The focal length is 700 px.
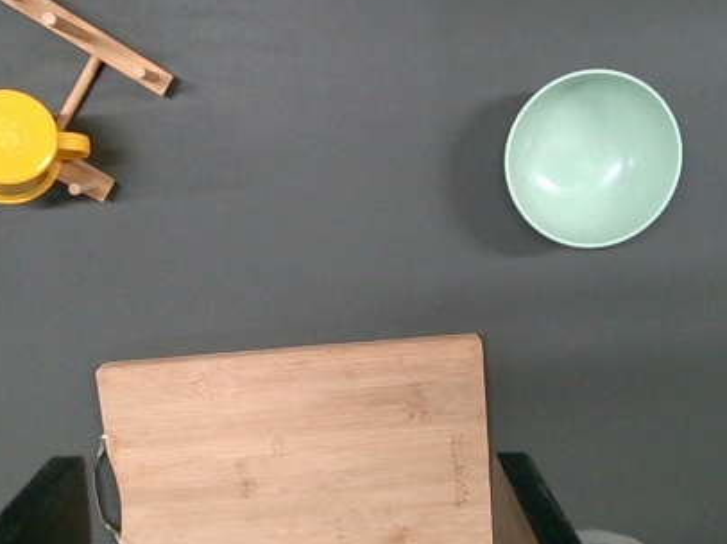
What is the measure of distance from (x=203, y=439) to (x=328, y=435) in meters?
0.109

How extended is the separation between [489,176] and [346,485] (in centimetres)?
29.6

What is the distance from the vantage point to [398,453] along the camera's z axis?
612mm

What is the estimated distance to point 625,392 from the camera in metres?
0.623

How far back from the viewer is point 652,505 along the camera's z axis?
644 mm

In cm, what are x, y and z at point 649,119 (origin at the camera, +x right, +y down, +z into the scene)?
(22.2, -12.0, 54.2)

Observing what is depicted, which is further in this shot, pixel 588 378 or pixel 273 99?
pixel 588 378

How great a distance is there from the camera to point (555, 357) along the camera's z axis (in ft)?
2.017

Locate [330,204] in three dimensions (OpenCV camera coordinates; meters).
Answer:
(-0.028, -0.057, 0.583)

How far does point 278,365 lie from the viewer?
59.5 centimetres

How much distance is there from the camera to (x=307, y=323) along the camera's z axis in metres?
0.602

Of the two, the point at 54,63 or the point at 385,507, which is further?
the point at 385,507

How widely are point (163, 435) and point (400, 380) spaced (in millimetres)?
211

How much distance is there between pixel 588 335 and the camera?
0.612 m

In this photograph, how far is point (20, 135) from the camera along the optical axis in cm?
46.5

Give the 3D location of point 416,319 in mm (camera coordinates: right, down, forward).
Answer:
(45, 40, 604)

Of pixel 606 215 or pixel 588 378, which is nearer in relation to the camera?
pixel 606 215

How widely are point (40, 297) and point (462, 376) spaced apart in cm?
37.0

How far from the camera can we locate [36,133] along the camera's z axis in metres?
0.469

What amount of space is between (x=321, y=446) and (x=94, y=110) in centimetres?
34.5

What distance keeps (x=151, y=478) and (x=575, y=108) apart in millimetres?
479
